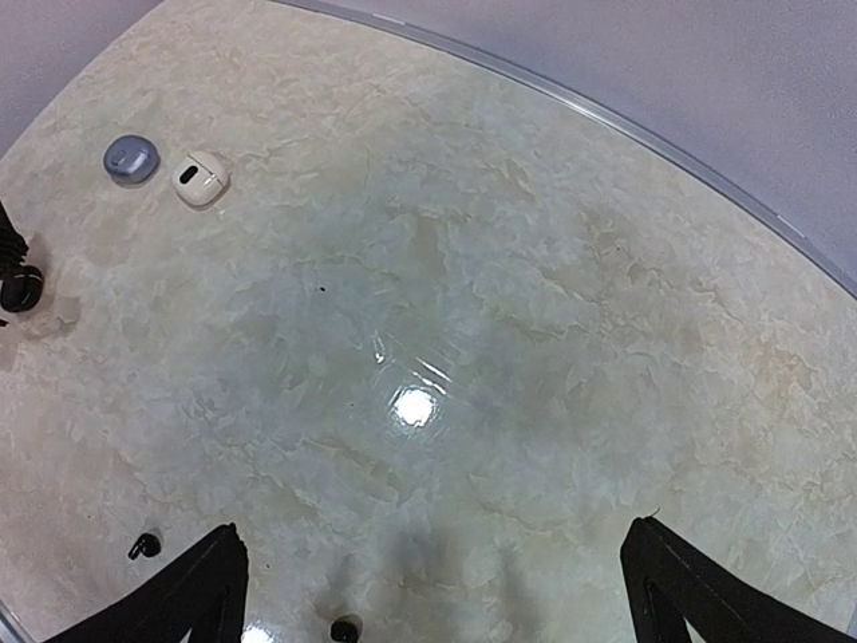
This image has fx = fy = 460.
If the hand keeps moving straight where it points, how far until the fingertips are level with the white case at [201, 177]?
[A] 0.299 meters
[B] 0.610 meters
A
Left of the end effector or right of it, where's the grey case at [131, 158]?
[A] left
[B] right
A
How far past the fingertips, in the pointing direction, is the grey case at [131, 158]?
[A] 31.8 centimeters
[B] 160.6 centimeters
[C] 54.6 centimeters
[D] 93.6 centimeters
A
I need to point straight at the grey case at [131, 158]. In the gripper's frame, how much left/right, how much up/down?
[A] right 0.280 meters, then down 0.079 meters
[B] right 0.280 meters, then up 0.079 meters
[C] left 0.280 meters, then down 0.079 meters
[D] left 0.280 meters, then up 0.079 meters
D
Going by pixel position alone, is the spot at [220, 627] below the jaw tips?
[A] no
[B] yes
B
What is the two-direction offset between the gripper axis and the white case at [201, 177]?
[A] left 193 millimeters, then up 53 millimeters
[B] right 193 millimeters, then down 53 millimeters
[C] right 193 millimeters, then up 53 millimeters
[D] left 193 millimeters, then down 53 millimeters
A
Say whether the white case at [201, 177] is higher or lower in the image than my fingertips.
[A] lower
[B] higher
B
